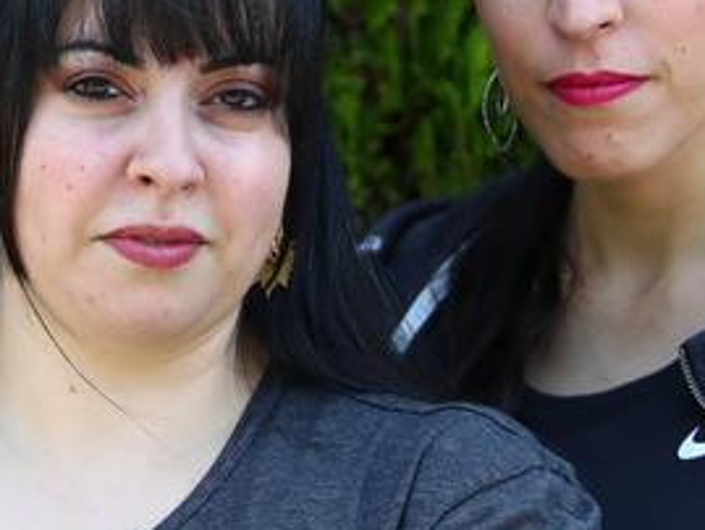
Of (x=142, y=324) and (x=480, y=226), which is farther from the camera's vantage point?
(x=480, y=226)

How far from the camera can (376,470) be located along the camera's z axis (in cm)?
235

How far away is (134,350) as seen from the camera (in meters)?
2.43

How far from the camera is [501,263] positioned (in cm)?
316

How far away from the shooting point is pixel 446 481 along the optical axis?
2.32 m

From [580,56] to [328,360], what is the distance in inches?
22.1

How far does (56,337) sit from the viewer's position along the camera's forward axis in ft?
8.08

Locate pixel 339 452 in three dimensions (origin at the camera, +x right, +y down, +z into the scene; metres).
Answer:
(-0.01, 0.19, 2.39)

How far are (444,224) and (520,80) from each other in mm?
439

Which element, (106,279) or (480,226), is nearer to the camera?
(106,279)

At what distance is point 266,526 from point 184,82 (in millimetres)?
454

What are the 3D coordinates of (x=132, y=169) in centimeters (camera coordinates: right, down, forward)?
(-22, -10, 230)

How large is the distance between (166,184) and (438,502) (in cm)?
42

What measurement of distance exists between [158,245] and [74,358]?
20 centimetres

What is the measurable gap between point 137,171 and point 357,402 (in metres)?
0.37

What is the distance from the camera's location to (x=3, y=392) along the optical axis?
2515 mm

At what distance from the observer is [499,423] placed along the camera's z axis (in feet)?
7.96

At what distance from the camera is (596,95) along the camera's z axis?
2.86 m

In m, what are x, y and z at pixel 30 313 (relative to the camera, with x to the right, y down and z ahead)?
(-0.35, 0.05, 2.48)

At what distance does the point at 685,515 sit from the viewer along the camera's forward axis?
2.68 metres

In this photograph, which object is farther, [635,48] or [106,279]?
[635,48]
